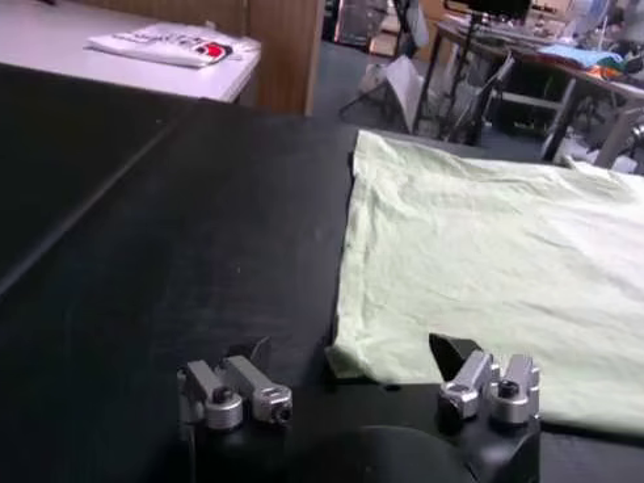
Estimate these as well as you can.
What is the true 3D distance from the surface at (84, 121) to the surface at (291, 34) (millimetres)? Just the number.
685
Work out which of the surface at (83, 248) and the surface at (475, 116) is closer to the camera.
surface at (83, 248)
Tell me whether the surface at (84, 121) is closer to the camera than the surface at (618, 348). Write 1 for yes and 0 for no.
0
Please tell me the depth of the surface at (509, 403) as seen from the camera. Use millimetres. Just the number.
153
